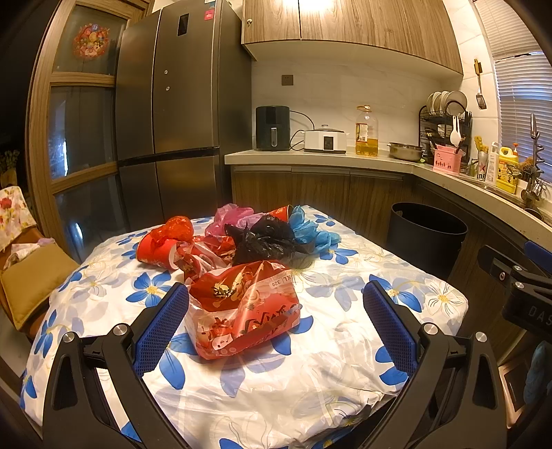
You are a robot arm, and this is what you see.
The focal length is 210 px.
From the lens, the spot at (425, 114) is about 115 centimetres away.
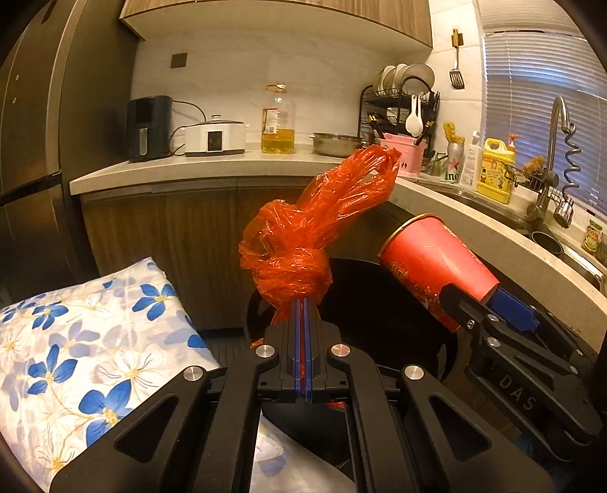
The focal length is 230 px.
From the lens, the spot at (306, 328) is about 10 centimetres away.
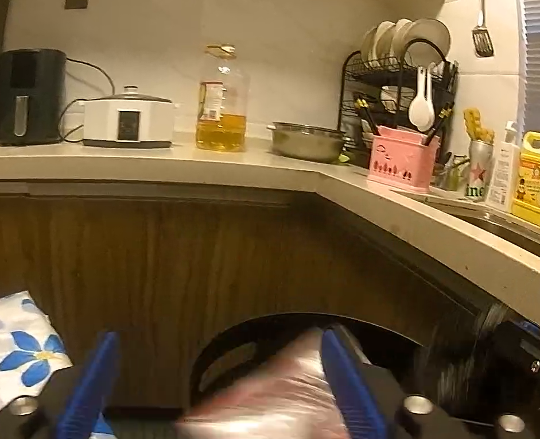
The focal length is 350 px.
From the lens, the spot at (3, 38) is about 90 centimetres away.
